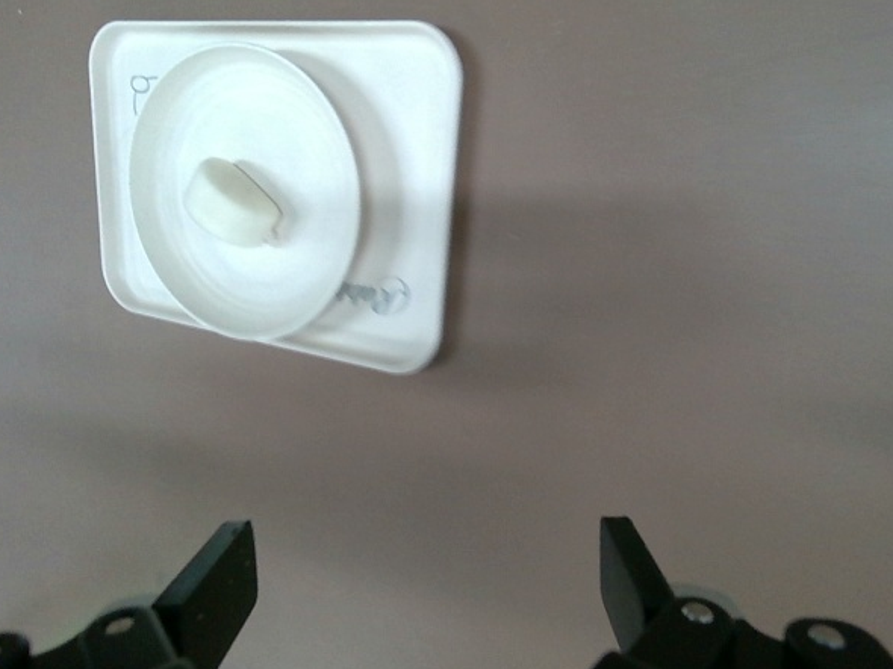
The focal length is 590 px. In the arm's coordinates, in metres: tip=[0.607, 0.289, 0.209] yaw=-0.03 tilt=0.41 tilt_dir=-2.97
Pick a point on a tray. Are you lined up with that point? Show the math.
Tray: pixel (424, 176)
Spot straight below the gripper: (586, 346)
Gap right in the picture: about -0.105 m
Gap up in the picture: about 0.105 m
Picture right, in the arm's axes = (cos(yaw), sin(yaw)) = (cos(-0.03), sin(-0.03)) = (1.000, -0.030)
Picture up, in the arm's axes = (-sin(yaw), cos(yaw)) = (0.030, 1.000)
Move = gap right * picture right + gap up * picture up = -0.105 * (1.000, -0.030) + 0.105 * (0.030, 1.000) = (-0.102, 0.108) m
Target = tip + move = (0.607, 0.289) + (-0.102, 0.108) = (0.505, 0.397) m
Distance to move = sqrt((-0.102)^2 + 0.108^2) = 0.149 m
Lined up (within 0.02 m)? 0.149 >= 0.02, so no
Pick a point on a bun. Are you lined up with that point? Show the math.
Bun: pixel (241, 199)
Spot straight below the gripper: (586, 346)
Gap right in the picture: about -0.228 m
Gap up in the picture: about 0.092 m
Picture right, in the arm's axes = (cos(yaw), sin(yaw)) = (cos(-0.03), sin(-0.03)) = (1.000, -0.030)
Picture up, in the arm's axes = (-sin(yaw), cos(yaw)) = (0.030, 1.000)
Move = gap right * picture right + gap up * picture up = -0.228 * (1.000, -0.030) + 0.092 * (0.030, 1.000) = (-0.225, 0.099) m
Target = tip + move = (0.607, 0.289) + (-0.225, 0.099) = (0.382, 0.388) m
Distance to move = sqrt((-0.225)^2 + 0.099^2) = 0.246 m
Lined up (within 0.02 m)? 0.246 >= 0.02, so no
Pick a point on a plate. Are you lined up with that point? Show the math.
Plate: pixel (304, 149)
Spot straight below the gripper: (586, 346)
Gap right in the picture: about -0.195 m
Gap up in the picture: about 0.125 m
Picture right, in the arm's axes = (cos(yaw), sin(yaw)) = (cos(-0.03), sin(-0.03)) = (1.000, -0.030)
Picture up, in the arm's axes = (-sin(yaw), cos(yaw)) = (0.030, 1.000)
Move = gap right * picture right + gap up * picture up = -0.195 * (1.000, -0.030) + 0.125 * (0.030, 1.000) = (-0.191, 0.131) m
Target = tip + move = (0.607, 0.289) + (-0.191, 0.131) = (0.416, 0.420) m
Distance to move = sqrt((-0.191)^2 + 0.131^2) = 0.232 m
Lined up (within 0.02 m)? 0.232 >= 0.02, so no
